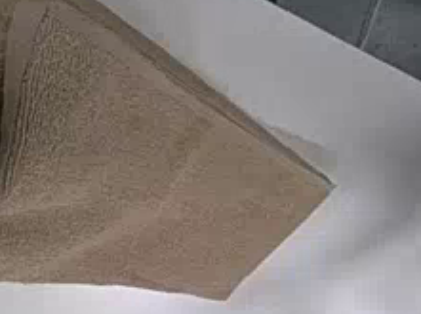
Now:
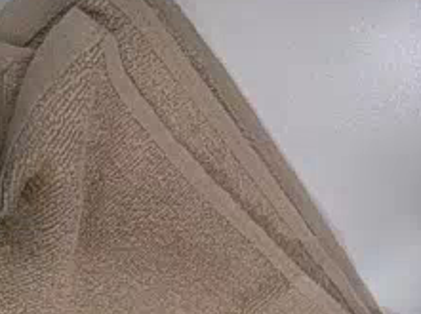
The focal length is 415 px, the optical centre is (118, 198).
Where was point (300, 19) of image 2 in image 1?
[192, 36]
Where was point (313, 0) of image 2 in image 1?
[200, 23]
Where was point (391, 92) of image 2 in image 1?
[259, 71]
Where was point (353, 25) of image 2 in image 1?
[228, 35]
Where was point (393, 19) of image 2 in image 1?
[254, 28]
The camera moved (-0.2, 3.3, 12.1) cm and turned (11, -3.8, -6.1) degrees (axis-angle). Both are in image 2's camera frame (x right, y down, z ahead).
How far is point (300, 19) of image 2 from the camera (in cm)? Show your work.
Match in image 1: (192, 36)
Lens distortion: small
With the camera's turn undone = (192, 36) rotated by (-11, 3.8, 6.1) degrees = (228, 130)
Disparity in y = 130 - 19 = 111 px
Pixels from centre = 130 - 198 = -68 px
Depth = (focal length * move down - pixels from centre * move ahead) / disparity = (415 * 3.3 - (-68) * 12.1) / 111 = (1369.5 - (-822.8)) / 111 = 2192.3 / 111 = 19.8 cm
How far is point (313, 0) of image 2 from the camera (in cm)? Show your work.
Match in image 1: (200, 23)
Lens distortion: small
With the camera's turn undone = (200, 23) rotated by (-11, 3.8, 6.1) degrees = (237, 119)
Disparity in y = 119 - 0 = 119 px
Pixels from centre = 119 - 198 = -79 px
Depth = (focal length * move down - pixels from centre * move ahead) / disparity = (415 * 3.3 - (-79) * 12.1) / 119 = (1369.5 - (-955.9)) / 119 = 2325.4 / 119 = 19.5 cm
